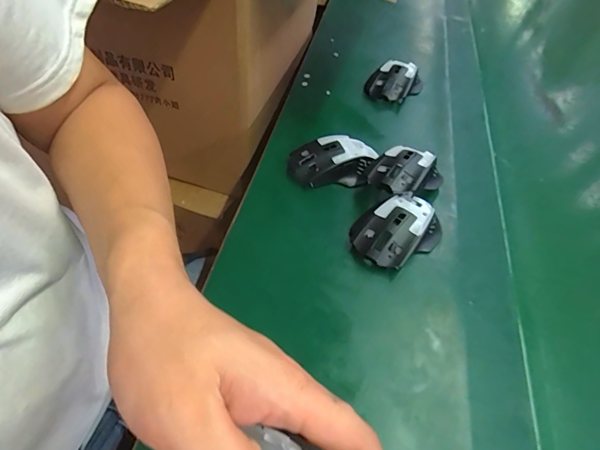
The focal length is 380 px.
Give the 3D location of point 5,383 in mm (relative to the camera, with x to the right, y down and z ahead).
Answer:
(-195, 104, 243)

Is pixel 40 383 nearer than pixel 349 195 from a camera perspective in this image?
Yes

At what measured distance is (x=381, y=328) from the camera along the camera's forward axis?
0.362 meters

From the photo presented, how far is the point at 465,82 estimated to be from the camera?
72.8cm

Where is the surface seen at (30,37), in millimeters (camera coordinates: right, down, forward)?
(-173, -120, 236)

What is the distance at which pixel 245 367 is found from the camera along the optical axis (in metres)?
0.164

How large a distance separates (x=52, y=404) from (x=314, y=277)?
0.248m

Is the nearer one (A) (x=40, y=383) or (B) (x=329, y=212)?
(A) (x=40, y=383)

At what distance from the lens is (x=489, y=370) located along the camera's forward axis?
0.344m

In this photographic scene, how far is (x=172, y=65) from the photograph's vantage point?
1.802 feet

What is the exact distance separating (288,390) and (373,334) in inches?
8.19

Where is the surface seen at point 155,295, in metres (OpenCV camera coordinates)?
(-0.072, 0.035, 0.187)

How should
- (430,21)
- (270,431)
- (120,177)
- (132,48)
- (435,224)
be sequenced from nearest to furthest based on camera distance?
1. (270,431)
2. (120,177)
3. (435,224)
4. (132,48)
5. (430,21)

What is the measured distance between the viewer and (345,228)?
439 mm

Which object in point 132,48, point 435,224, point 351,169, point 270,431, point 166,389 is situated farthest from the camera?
point 132,48

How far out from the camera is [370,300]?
38.0 cm

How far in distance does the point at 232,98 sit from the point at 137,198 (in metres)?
0.359

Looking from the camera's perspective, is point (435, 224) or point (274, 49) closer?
point (435, 224)

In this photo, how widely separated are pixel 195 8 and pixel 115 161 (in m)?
0.317

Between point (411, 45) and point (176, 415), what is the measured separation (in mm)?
771

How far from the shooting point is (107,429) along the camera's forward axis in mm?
363

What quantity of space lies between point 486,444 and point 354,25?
2.497ft

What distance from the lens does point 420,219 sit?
1.333 feet
